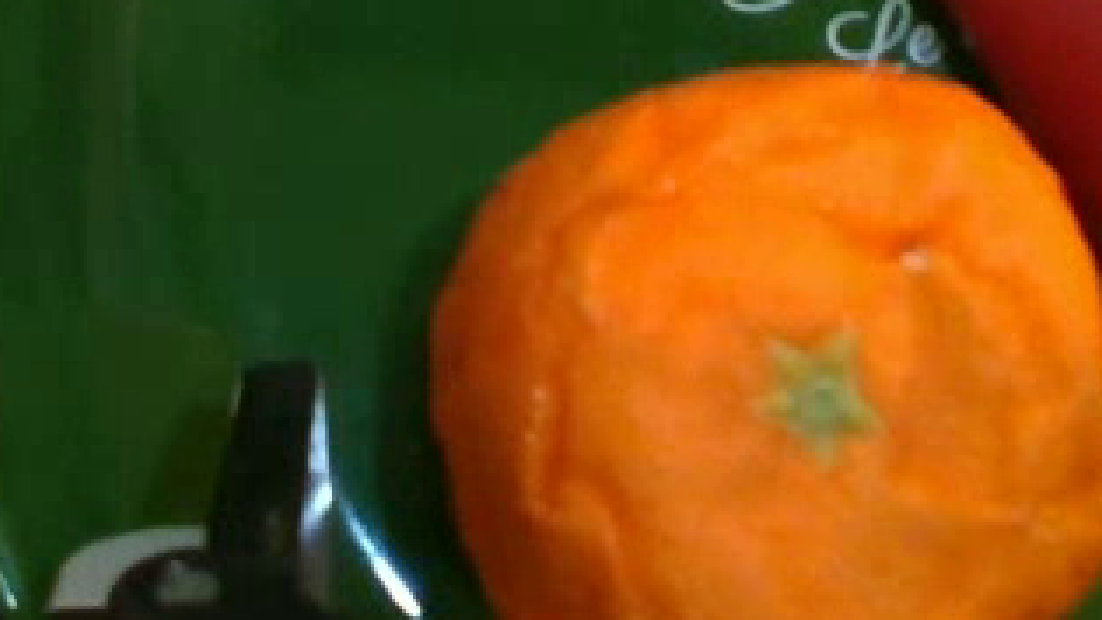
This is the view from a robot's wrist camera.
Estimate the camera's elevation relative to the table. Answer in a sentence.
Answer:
It's 22.3 centimeters up.
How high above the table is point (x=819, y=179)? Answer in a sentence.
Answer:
Its height is 5.0 centimeters.
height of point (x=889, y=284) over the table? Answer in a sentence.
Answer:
Its height is 5.0 centimeters.
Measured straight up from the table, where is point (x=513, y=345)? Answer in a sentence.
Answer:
Its height is 4.0 centimeters.
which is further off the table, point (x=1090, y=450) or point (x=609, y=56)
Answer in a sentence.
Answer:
It's point (x=1090, y=450).
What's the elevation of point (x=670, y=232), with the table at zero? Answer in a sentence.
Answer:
It's 4.8 centimeters up.
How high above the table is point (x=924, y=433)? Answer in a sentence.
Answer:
Its height is 4.9 centimeters.
